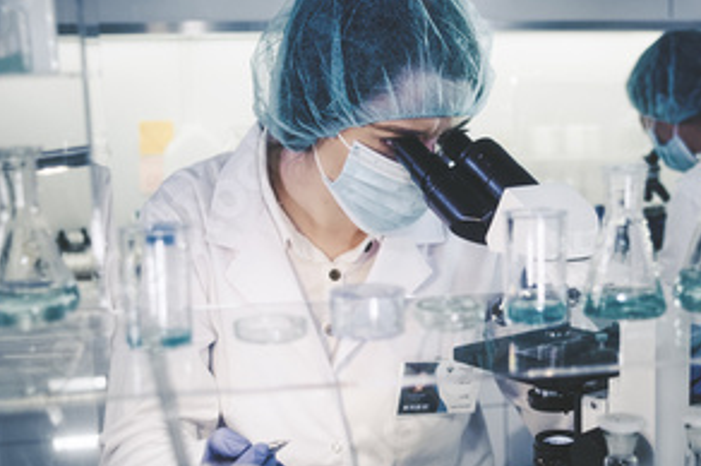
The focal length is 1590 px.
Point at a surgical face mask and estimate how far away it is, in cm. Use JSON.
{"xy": [375, 190], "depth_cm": 159.2}
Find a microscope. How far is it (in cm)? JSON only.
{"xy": [572, 387], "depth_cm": 124.5}
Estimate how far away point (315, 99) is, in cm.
158.4
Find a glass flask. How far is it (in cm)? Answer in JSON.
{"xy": [22, 253], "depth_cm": 105.0}
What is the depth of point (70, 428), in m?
1.072
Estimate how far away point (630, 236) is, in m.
1.174
